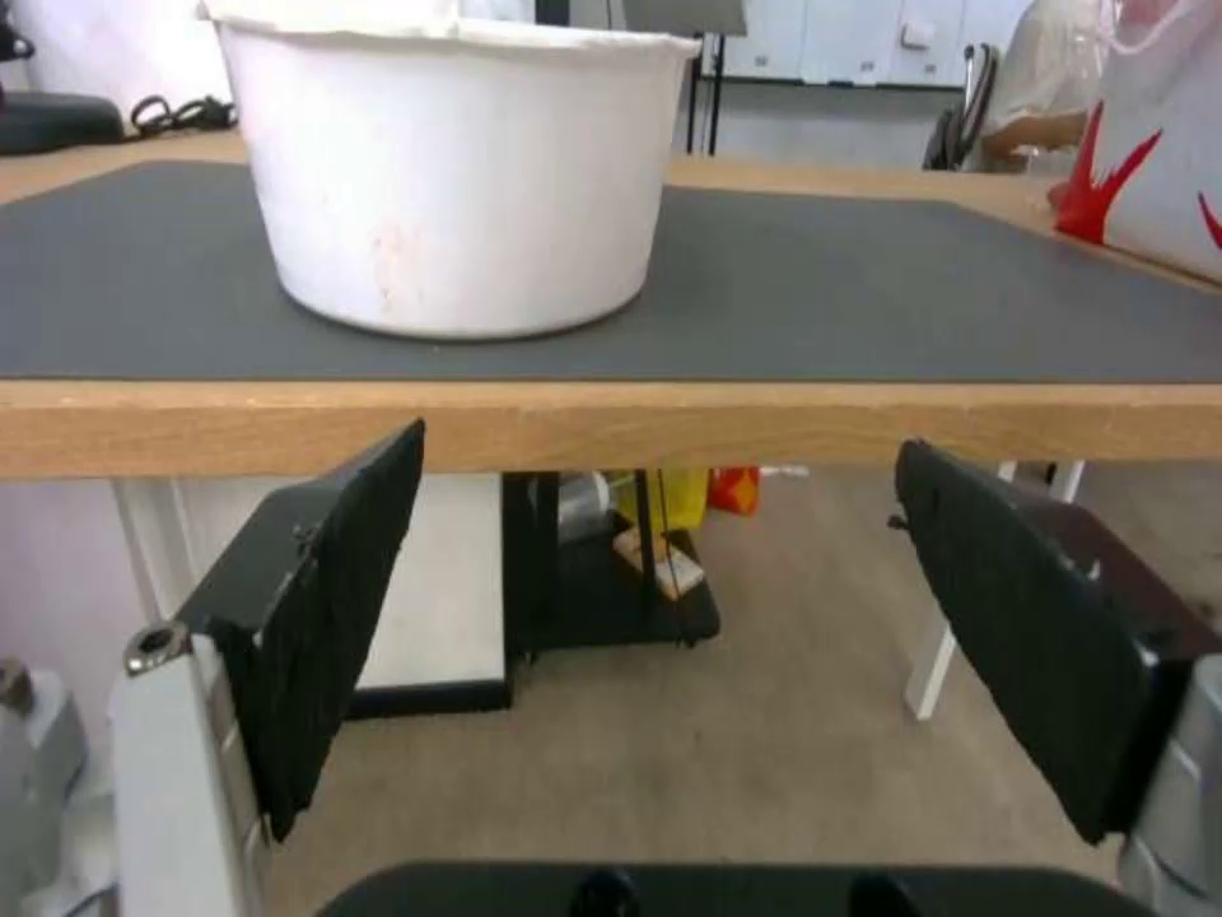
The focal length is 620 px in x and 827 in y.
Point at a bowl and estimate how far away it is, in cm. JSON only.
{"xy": [452, 161], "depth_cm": 23.7}
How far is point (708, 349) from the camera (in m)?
0.299
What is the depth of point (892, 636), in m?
1.393
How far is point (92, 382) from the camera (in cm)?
24.0
